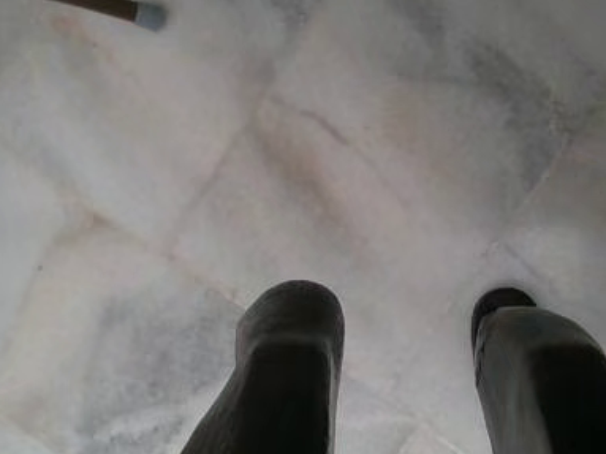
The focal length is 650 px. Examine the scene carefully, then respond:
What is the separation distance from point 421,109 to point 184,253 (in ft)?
0.929

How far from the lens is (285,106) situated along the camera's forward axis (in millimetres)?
661

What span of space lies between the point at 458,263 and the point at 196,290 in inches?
10.56

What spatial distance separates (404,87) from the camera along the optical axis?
24.99 inches

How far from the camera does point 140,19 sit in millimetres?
693

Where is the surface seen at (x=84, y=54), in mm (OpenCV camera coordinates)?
(-231, -183, 711)

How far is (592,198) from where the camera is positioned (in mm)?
594

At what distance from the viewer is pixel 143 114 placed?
69.5 centimetres

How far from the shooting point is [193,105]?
682mm

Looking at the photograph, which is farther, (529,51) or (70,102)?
(70,102)

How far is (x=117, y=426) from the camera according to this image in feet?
2.281

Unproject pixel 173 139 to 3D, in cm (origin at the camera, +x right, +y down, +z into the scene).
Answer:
(-13.4, -9.0, 68.7)

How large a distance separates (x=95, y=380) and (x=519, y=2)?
58.1 centimetres

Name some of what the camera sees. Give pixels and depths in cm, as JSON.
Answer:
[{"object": "pale marble floor", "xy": [363, 143], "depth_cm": 64.2}]

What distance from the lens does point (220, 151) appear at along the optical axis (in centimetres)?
67.5

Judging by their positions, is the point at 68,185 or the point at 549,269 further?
the point at 68,185

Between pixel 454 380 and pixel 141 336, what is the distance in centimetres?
32.8
